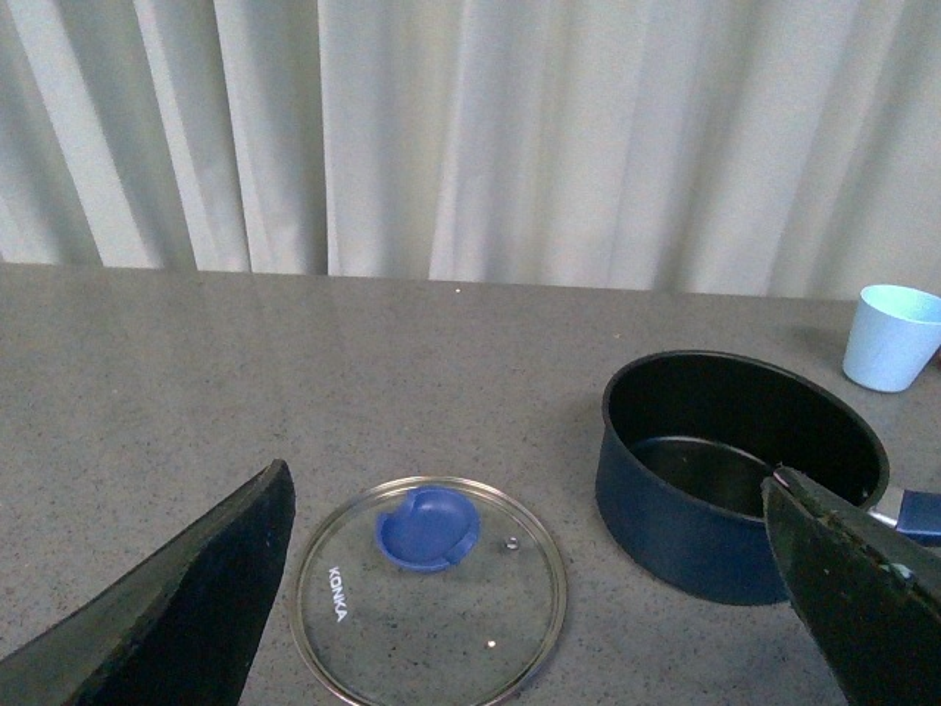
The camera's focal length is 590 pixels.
Compared with the jaws, the pot handle is off to the right.
The distance separating the lid near x=390, y=633 from the fingertips is 26.7 centimeters.
The along-axis distance from the fingertips to the pot handle works out to 16.2 centimeters.
